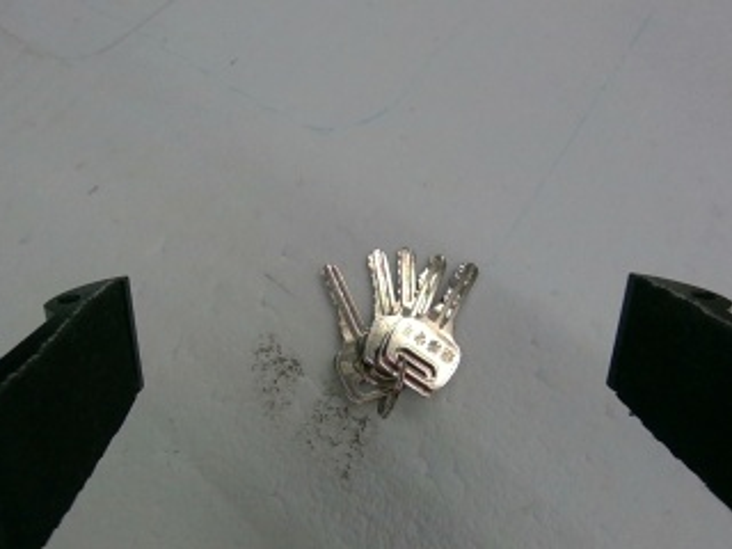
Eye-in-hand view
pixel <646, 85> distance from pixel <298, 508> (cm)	22.7
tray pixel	not in frame
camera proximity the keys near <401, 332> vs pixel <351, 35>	keys near <401, 332>
